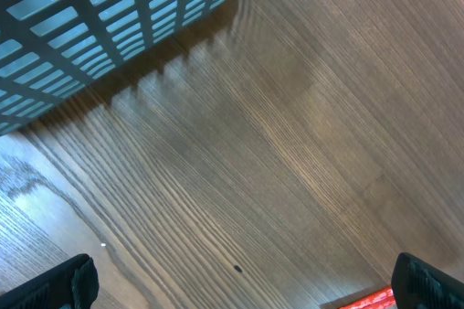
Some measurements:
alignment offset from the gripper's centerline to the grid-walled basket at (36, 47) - left 12.7cm and up 5.8cm
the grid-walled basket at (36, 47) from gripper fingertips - 18.6cm
